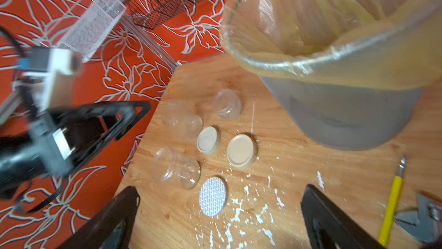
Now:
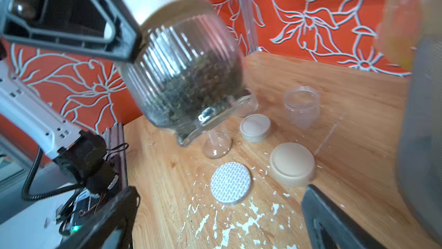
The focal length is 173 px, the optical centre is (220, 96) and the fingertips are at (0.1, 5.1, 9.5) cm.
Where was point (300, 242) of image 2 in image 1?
[268, 200]
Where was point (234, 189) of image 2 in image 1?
[218, 199]
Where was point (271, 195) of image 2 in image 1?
[240, 183]
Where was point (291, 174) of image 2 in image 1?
[244, 160]
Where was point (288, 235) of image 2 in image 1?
[260, 201]
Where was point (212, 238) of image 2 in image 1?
[222, 243]
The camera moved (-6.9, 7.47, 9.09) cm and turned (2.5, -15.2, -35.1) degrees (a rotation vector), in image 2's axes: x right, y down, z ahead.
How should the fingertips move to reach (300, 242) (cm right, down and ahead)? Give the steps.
Same point in image 1: (268, 200)
Lens distortion: small, but non-square pixels can throw off triangulation
Depth ≈ 25.1 cm
Right of the camera ≈ 11.7 cm
Down from the camera ≈ 19.9 cm
Offset = (right, down, depth) - fingertips = (11.7, 19.9, 25.1) - (0.1, 5.1, 9.5) = (11.6, 14.8, 15.6) cm
Would closing now pinch that exact spot? no
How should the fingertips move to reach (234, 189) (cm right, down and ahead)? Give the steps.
Same point in image 1: (218, 199)
Lens distortion: small, but non-square pixels can throw off triangulation
Depth ≈ 33.5 cm
Right of the camera ≈ 2.8 cm
Down from the camera ≈ 16.9 cm
Offset = (right, down, depth) - fingertips = (2.8, 16.9, 33.5) - (0.1, 5.1, 9.5) = (2.7, 11.8, 24.0) cm
Would closing now pinch that exact spot? no
